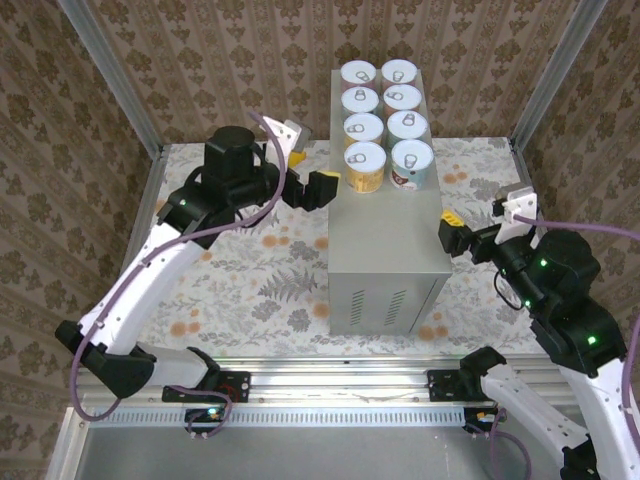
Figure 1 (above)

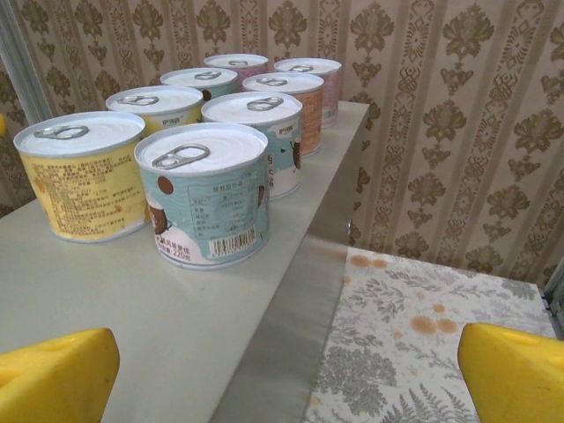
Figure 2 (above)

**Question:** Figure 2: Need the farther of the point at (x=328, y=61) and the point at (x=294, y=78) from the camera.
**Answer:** The point at (x=328, y=61)

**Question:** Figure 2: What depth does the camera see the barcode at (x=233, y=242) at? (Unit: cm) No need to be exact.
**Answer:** 20 centimetres

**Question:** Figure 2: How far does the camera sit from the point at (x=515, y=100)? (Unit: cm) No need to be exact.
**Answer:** 53 centimetres

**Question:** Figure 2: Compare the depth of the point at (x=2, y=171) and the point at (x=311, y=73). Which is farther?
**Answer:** The point at (x=2, y=171)

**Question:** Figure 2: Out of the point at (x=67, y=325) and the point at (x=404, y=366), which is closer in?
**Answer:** The point at (x=67, y=325)

